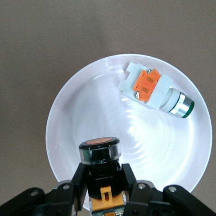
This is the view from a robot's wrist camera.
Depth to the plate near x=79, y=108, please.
Roughly 20.4cm.
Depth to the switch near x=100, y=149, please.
Roughly 13.5cm.
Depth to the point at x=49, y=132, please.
Roughly 19.4cm.
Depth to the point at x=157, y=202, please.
Roughly 10.3cm.
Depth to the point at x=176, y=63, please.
Roughly 20.7cm.
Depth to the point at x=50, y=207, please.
Roughly 9.1cm.
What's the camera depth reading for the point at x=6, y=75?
Roughly 20.6cm.
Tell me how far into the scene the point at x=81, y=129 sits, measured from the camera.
Roughly 20.6cm.
